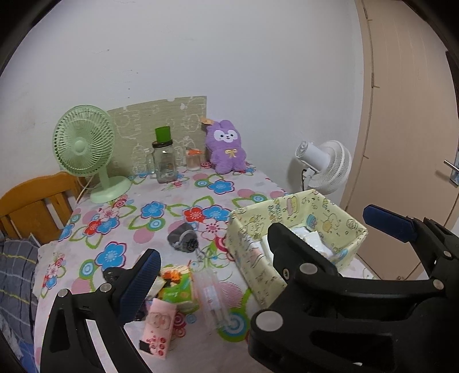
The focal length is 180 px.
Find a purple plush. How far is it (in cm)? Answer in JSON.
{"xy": [223, 137], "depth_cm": 62.0}
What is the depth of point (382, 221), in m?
0.109
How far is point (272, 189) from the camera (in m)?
0.544
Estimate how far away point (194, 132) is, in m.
0.663
